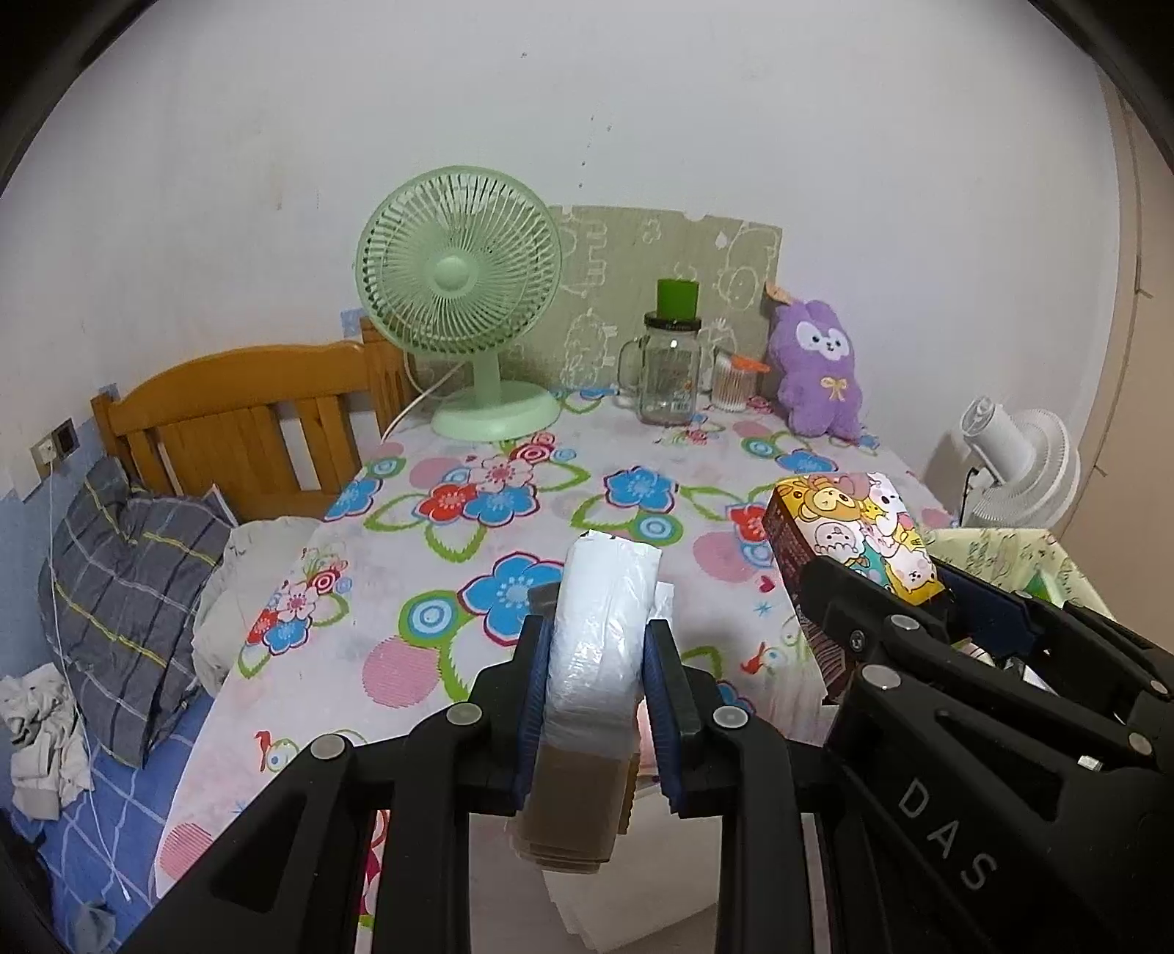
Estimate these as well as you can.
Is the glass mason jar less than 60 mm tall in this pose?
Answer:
No.
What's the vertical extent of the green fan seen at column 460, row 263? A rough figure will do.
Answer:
301 mm.
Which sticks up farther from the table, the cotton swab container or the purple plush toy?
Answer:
The purple plush toy.
